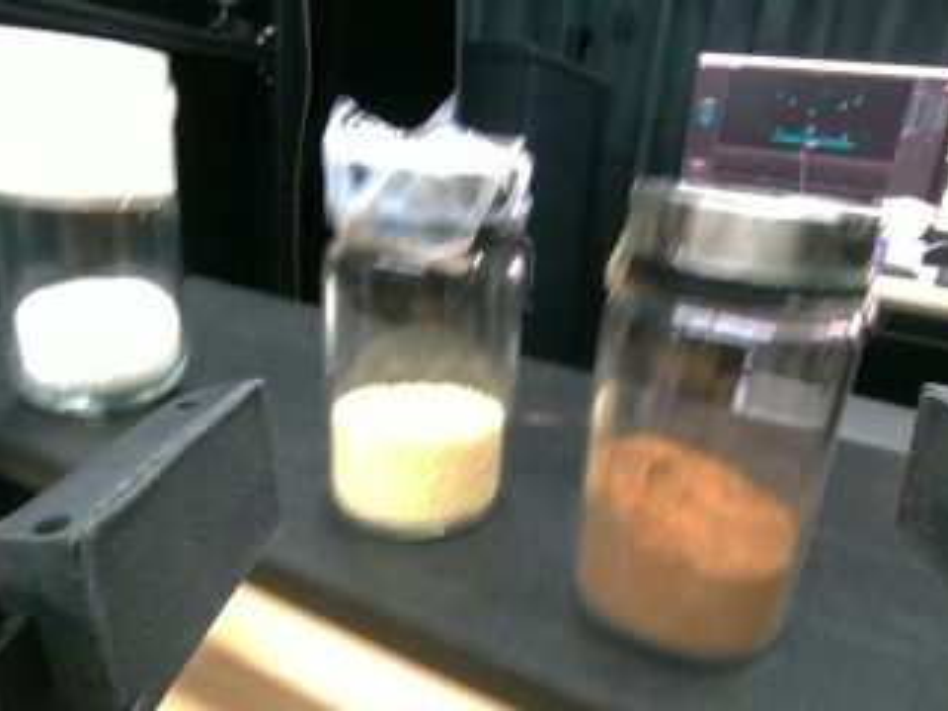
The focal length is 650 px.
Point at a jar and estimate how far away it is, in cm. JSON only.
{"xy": [739, 274], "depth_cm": 12.6}
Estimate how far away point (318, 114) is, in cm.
144.8
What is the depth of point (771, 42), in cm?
182.0
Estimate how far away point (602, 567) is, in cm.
15.7
